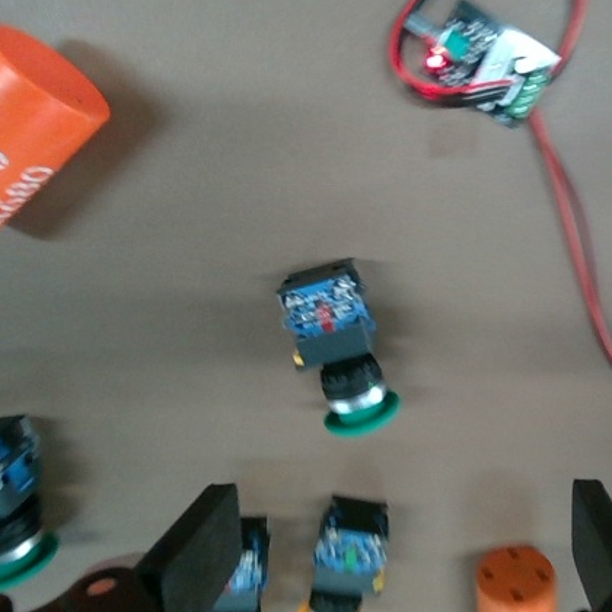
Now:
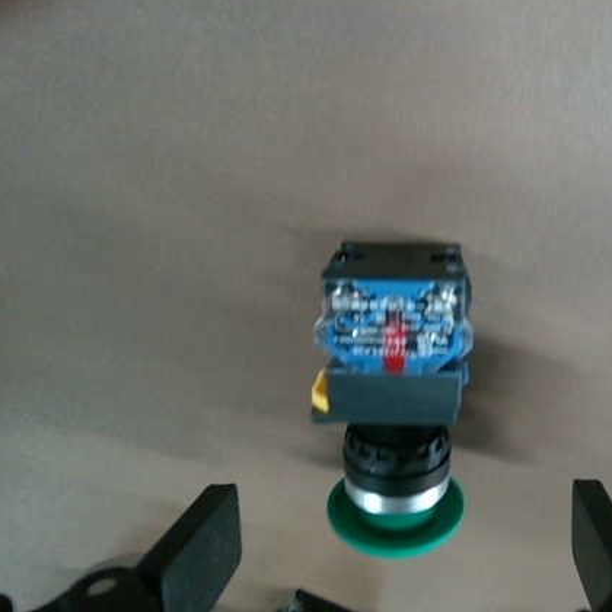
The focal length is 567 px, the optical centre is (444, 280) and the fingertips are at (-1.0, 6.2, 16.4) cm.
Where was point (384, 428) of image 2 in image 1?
[335, 364]
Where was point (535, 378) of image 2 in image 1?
[423, 319]
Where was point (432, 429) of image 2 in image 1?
[361, 357]
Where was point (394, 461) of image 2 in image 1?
[346, 380]
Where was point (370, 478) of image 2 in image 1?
[337, 394]
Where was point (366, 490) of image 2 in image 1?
[336, 400]
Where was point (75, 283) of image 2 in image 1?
[155, 339]
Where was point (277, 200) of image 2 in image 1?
[247, 263]
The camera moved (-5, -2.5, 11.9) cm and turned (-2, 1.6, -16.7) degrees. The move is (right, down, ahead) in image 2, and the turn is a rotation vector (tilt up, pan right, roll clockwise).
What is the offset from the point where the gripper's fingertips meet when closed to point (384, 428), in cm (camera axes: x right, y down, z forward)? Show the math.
Match in image 1: (335, 364)
Lens distortion: small
Corrected for the turn = (335, 364) rotated by (2, -1.6, 16.7) degrees = (302, 307)
Shift in y = 307 - 428 = -121 px
Pixels from centre = 307 - 280 = 27 px
Depth = (focal length · move down - pixels from centre · move ahead) / shift = (567 · (-2.5) - 27 · 11.9) / (-121) = (-1417.5 - 321.3) / (-121) = -1738.8 / (-121) = 14.4 cm
Right of the camera = (x - centre x) · depth / focal length = (384 - 444) · 14.4 / 567 = -1.5 cm
Down from the camera = (y - centre y) · depth / focal length = (428 - 280) · 14.4 / 567 = 3.8 cm
From the fingertips = (right, down, depth) - fingertips = (-1.5, 3.8, 14.4) - (-1.0, 6.2, 16.4) = (-0.5, -2.4, -2.0) cm
If I closed now, would that point be between the fingertips? no
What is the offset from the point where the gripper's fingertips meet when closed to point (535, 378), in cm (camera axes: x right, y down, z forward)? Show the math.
Match in image 1: (423, 319)
Lens distortion: small
Corrected for the turn = (423, 319) rotated by (2, -1.6, 16.7) degrees = (400, 290)
Shift in x = 400 - 535 = -135 px
Pixels from centre = 400 - 444 = -44 px
Depth = (focal length · move right - pixels from centre · move ahead) / shift = (567 · (-5) - (-44) · 11.9) / (-135) = (-2835 - (-523.6)) / (-135) = -2311.4 / (-135) = 17.1 cm
Right of the camera = (x - centre x) · depth / focal length = (535 - 444) · 17.1 / 567 = 2.7 cm
Down from the camera = (y - centre y) · depth / focal length = (378 - 280) · 17.1 / 567 = 3.0 cm
From the fingertips = (right, down, depth) - fingertips = (2.7, 3.0, 17.1) - (-1.0, 6.2, 16.4) = (3.7, -3.2, 0.7) cm
If I closed now, would that point be between the fingertips? no
